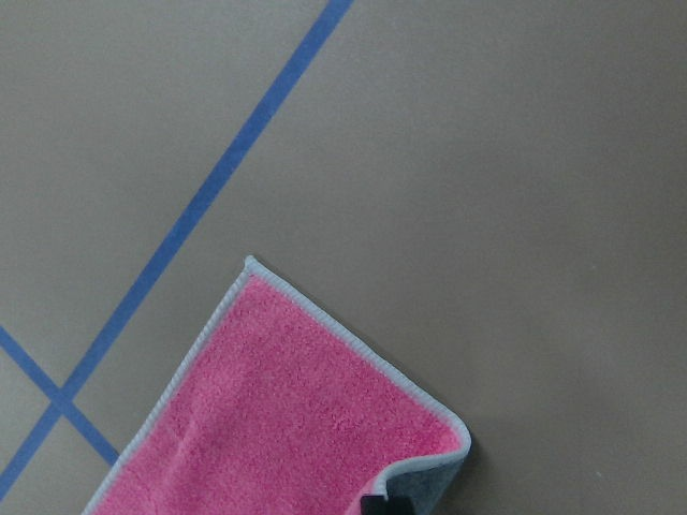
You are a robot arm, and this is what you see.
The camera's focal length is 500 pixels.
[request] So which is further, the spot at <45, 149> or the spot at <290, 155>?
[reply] the spot at <45, 149>
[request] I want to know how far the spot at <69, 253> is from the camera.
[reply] 28.7cm
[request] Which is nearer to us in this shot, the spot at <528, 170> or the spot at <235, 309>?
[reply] the spot at <528, 170>
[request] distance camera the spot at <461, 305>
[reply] 23.2cm
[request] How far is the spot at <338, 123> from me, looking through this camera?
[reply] 24.2cm
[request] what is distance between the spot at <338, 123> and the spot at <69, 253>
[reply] 17.5cm
